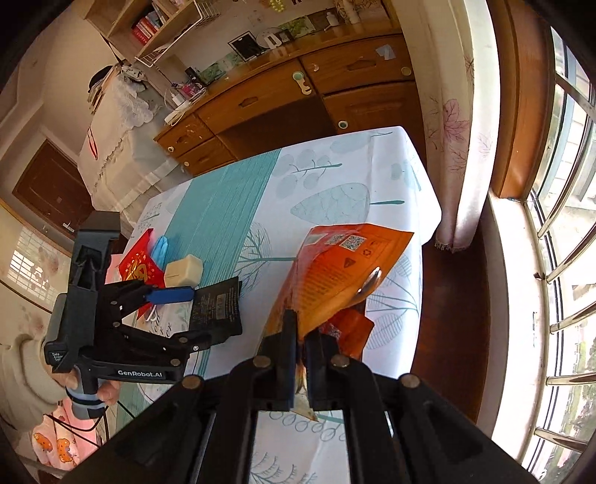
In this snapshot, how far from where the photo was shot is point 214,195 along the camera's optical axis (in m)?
0.346

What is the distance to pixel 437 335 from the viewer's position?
0.626 metres

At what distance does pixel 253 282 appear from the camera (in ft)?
0.739

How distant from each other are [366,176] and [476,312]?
0.703 metres

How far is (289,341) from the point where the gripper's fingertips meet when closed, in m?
0.039

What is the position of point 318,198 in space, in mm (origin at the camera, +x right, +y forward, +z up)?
(21, 235, 61)

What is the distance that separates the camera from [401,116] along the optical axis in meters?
0.584

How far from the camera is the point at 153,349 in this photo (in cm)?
13.1

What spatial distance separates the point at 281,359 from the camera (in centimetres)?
8.1

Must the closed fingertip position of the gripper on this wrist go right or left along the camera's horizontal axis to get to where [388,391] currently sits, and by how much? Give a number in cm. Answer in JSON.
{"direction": "right", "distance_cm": 3.1}

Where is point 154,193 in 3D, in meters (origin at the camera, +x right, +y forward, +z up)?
(-0.872, 1.142, 0.386)

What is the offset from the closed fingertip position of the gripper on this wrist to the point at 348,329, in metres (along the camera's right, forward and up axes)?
(0.030, 0.007, -0.009)

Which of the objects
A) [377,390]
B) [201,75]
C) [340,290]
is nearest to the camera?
[377,390]

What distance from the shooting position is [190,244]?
12.30 inches

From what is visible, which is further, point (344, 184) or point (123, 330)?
point (344, 184)

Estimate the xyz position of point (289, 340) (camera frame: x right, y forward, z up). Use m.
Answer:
(-0.004, 0.091, -0.035)

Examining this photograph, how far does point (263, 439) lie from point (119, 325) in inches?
5.97

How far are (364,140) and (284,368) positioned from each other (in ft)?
0.863

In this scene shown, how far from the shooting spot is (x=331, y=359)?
0.081m

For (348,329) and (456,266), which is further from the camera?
(456,266)

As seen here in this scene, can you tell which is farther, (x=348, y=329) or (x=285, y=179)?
(x=285, y=179)

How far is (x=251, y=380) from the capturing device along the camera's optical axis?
6.7 centimetres

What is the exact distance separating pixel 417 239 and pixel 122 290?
0.284m

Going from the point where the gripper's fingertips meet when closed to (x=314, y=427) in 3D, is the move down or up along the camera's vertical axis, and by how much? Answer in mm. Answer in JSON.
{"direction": "down", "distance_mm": 92}

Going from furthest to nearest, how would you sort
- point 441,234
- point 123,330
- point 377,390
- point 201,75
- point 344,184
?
point 201,75 > point 441,234 > point 344,184 > point 123,330 > point 377,390

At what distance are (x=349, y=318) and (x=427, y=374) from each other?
687 millimetres

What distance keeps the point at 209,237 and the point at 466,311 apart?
2.591 feet
